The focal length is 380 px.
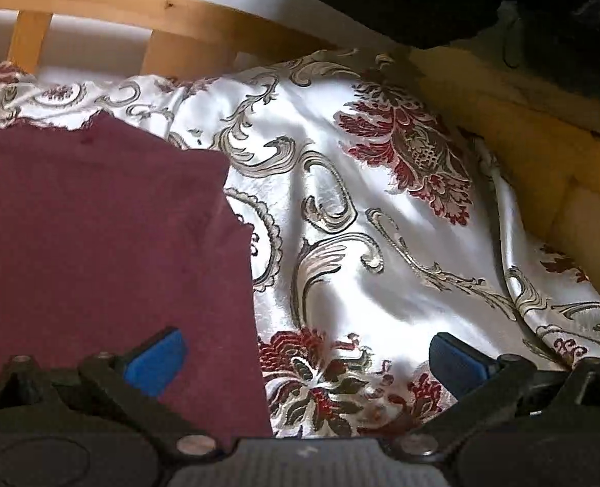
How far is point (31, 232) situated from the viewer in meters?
0.162

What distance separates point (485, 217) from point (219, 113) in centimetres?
26.5

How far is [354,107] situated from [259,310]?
218 millimetres

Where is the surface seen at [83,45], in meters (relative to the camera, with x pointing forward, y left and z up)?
(0.387, 0.285, 0.258)

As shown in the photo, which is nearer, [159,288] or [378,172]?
[159,288]

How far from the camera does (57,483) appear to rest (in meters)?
0.040

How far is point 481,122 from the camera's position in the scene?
410 millimetres

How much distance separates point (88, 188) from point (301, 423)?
0.174 meters

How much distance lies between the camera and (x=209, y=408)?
132 mm

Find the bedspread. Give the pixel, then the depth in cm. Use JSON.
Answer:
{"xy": [381, 206], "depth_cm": 27.0}

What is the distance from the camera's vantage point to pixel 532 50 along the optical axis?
0.300 metres

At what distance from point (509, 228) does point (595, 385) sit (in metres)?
0.241

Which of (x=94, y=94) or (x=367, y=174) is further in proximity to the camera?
(x=94, y=94)

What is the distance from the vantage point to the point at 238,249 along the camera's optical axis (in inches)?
8.43

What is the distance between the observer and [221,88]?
373mm

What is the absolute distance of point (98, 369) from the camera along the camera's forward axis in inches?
3.17

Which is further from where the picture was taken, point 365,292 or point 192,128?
point 192,128

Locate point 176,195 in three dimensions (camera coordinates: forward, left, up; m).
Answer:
(0.220, 0.075, 0.029)
